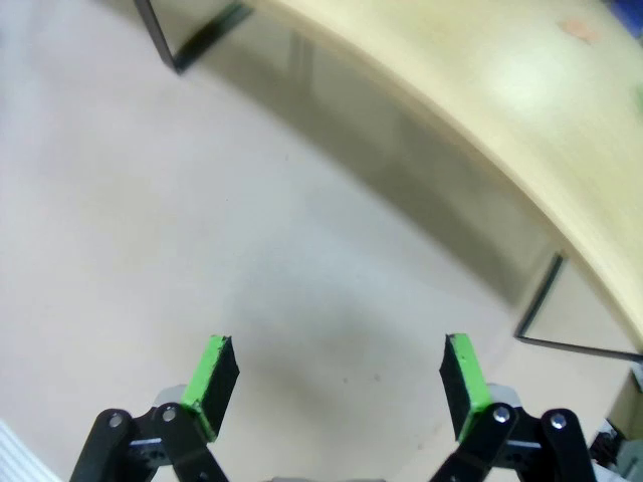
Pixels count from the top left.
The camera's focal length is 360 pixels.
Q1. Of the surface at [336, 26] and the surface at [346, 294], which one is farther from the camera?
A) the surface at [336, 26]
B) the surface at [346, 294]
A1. B) the surface at [346, 294]

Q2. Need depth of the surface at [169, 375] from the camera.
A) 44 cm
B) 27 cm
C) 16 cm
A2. B) 27 cm

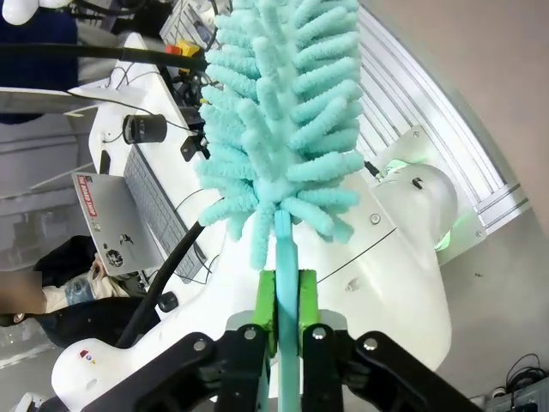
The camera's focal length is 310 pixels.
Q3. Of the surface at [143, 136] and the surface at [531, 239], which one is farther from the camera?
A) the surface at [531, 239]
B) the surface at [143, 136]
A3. A) the surface at [531, 239]

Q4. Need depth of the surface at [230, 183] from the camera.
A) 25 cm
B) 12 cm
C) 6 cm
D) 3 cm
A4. B) 12 cm

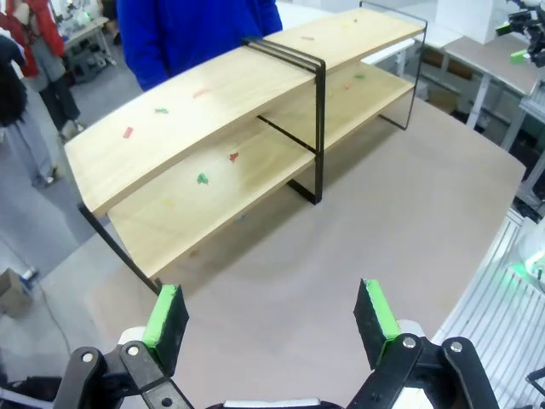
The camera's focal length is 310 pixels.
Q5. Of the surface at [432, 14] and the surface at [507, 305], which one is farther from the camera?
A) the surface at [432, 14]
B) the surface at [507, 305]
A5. A) the surface at [432, 14]

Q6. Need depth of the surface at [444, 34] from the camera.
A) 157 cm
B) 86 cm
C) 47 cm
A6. A) 157 cm

